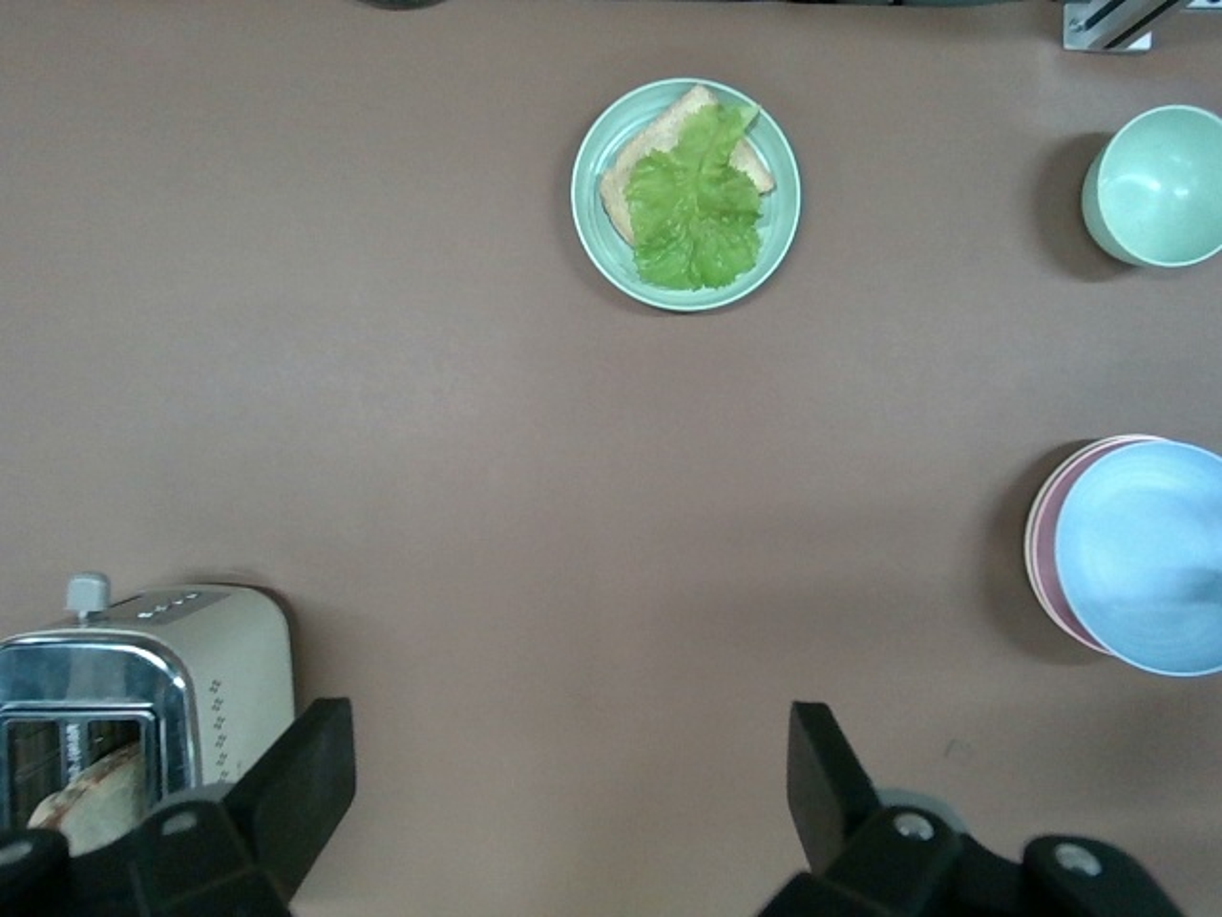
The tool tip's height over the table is 49.7 cm.
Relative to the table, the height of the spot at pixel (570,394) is 0.0 cm.
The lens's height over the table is 65.9 cm.
